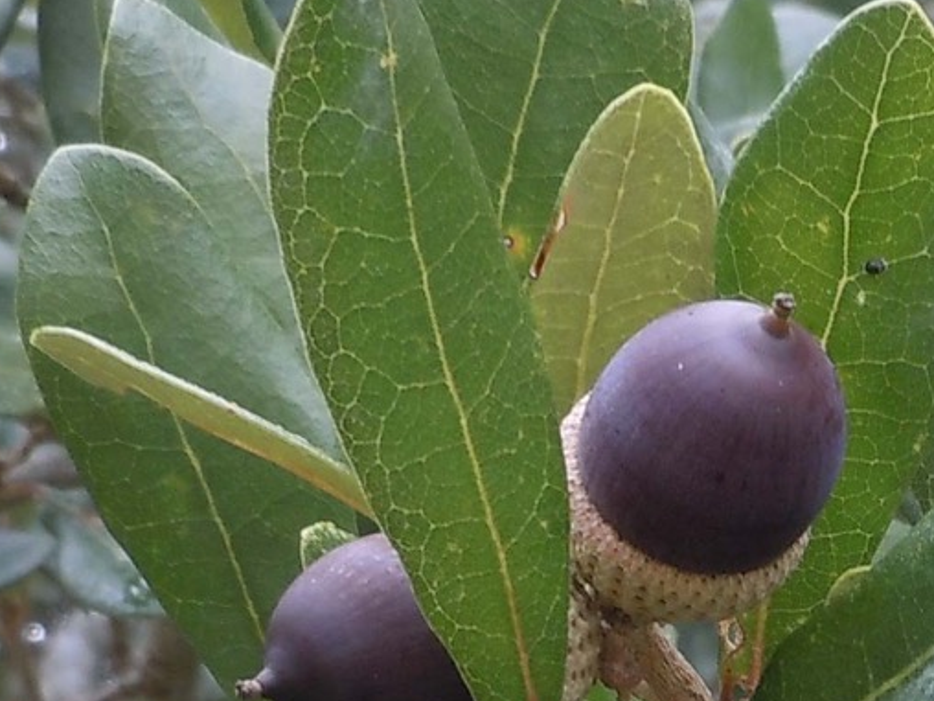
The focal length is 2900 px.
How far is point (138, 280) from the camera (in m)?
0.18
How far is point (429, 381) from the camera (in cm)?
15.5
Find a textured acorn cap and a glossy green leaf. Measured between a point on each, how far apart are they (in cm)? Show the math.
Textured acorn cap: pixel (648, 574), depth ≈ 16.3 cm
Glossy green leaf: pixel (421, 315), depth ≈ 15.4 cm
Difference in the image plane ≈ 1.8 cm
Depth difference = 16.3 - 15.4 = 0.9 cm
Straight-line distance = sqrt(difference in the image plane^2 + depth difference^2) = sqrt(1.8^2 + 0.9^2) = 2.0 cm
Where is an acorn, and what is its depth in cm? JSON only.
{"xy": [703, 460], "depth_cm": 15.4}
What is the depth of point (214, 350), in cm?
18.2
